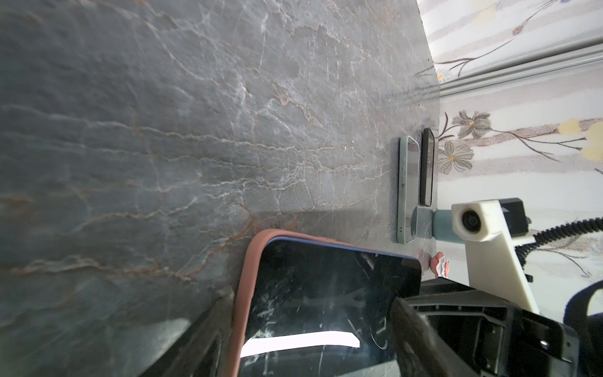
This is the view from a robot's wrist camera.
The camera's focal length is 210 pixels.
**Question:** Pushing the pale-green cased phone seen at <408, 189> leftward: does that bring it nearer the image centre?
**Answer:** yes

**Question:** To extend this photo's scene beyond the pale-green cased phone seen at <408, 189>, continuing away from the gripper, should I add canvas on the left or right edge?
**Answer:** right

